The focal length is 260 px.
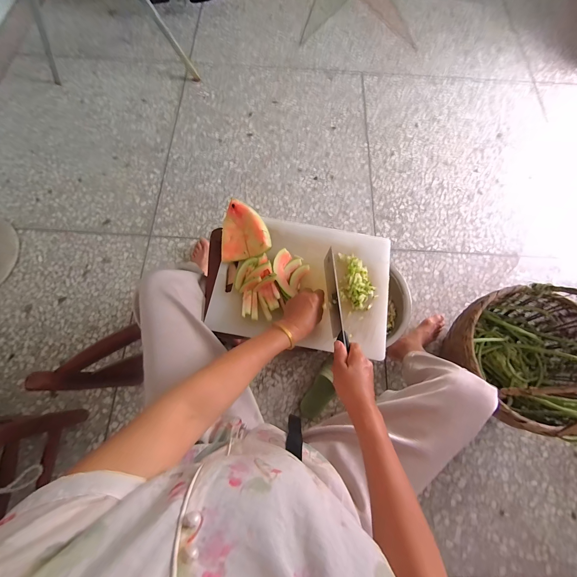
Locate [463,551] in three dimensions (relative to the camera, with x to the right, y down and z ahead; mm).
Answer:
(528, 796, 791)

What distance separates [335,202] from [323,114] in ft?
1.750

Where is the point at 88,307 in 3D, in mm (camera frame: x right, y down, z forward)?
(-763, 74, 996)

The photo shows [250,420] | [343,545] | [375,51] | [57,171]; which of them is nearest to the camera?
[343,545]

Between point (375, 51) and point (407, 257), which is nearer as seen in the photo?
point (407, 257)

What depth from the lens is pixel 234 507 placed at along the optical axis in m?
0.207

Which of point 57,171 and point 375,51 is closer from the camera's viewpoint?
point 57,171

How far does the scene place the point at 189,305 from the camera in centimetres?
54.8

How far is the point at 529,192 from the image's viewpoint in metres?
1.266

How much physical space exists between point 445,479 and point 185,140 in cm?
172.2

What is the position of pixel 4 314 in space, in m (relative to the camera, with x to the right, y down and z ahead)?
(-1.095, 0.101, 1.010)

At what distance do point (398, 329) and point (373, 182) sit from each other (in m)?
0.699

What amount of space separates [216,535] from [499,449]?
1.086 meters

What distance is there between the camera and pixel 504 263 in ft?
3.615

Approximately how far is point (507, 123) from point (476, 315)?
1309mm

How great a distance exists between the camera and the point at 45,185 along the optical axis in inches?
46.08

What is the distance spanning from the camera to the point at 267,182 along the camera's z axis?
118.8cm

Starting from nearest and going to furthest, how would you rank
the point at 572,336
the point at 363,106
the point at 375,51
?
the point at 572,336 < the point at 363,106 < the point at 375,51

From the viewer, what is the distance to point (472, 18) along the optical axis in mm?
1699

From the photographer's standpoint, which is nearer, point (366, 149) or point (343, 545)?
point (343, 545)

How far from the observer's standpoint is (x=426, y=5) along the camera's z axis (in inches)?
65.97

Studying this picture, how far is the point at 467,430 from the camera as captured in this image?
46.9 centimetres

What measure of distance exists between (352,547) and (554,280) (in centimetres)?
140.1
